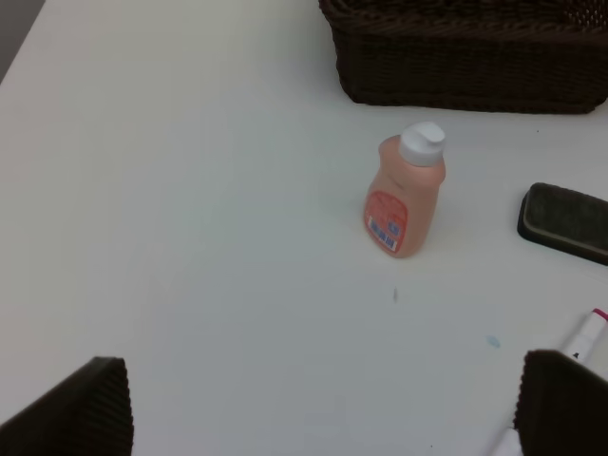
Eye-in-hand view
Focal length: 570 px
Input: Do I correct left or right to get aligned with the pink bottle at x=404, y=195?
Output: right
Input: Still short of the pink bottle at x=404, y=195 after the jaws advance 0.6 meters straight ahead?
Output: no
